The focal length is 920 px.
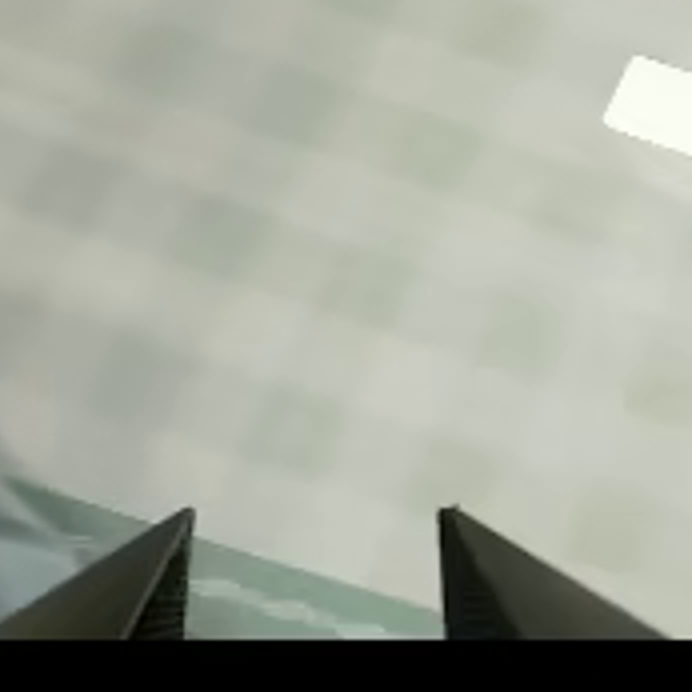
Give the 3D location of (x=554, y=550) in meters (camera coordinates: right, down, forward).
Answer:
(0.095, 0.093, 0.423)

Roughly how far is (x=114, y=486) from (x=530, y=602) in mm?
299

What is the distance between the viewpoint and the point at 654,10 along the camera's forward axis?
0.503 metres

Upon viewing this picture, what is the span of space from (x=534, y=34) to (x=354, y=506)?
0.268 m

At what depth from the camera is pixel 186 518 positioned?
18.8 centimetres

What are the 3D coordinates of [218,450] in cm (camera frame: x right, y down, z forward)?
(-5.9, 4.8, 42.0)

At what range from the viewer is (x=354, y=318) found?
44.3 cm

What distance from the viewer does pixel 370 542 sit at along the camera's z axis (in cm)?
41.6

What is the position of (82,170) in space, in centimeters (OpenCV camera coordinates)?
(-13.1, -8.7, 45.1)

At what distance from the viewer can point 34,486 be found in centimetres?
40.8

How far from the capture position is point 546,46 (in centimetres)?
49.2

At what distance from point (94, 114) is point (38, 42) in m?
0.051

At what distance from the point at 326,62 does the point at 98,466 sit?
23.6 centimetres

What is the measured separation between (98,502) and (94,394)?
5.0cm

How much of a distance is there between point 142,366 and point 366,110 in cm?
17.4

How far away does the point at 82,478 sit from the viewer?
41.1 cm

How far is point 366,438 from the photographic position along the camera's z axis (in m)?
0.428

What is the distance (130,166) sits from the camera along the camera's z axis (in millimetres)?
454
